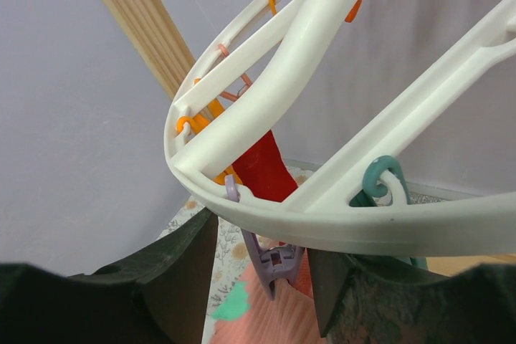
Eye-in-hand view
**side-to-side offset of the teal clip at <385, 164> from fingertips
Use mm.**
right: 40 mm

